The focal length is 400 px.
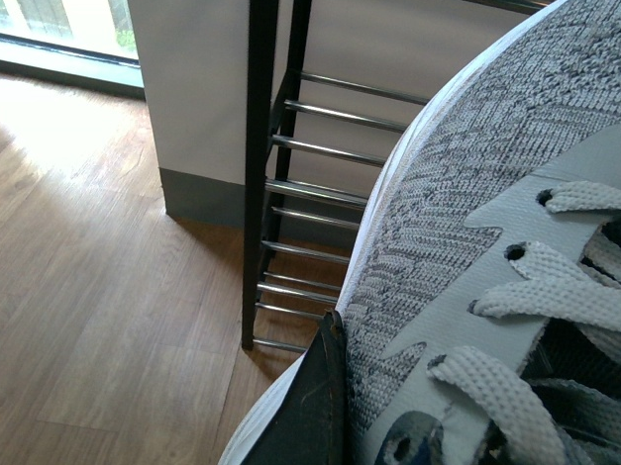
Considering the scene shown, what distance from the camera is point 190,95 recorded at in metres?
0.539

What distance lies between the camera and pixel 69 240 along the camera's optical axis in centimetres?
71.4

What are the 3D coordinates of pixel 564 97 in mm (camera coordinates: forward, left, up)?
(86, -55, 30)

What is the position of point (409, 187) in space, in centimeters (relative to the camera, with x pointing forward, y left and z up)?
(9.7, -2.4, 1.1)

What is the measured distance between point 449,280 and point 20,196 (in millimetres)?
925

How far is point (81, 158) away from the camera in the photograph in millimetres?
864

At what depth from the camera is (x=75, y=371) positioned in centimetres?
56.8

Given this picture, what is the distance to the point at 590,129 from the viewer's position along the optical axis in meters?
0.079

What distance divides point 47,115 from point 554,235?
3.771 feet

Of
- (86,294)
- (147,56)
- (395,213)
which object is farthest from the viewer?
(86,294)

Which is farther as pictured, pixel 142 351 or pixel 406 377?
pixel 142 351

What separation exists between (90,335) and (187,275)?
17.7 cm

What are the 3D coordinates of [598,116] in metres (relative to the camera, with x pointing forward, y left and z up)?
(0.080, -0.058, 0.023)

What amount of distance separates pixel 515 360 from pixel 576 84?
0.064 meters

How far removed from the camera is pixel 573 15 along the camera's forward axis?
10.0 centimetres

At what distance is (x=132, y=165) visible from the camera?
0.871m

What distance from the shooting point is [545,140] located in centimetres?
8.2

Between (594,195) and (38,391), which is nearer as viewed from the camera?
(594,195)

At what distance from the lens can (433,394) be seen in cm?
6.4

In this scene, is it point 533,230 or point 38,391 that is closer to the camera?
point 533,230

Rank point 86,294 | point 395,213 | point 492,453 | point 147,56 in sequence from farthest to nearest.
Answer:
point 86,294
point 147,56
point 395,213
point 492,453

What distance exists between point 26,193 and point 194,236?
35.7 cm

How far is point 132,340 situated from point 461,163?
63.2cm
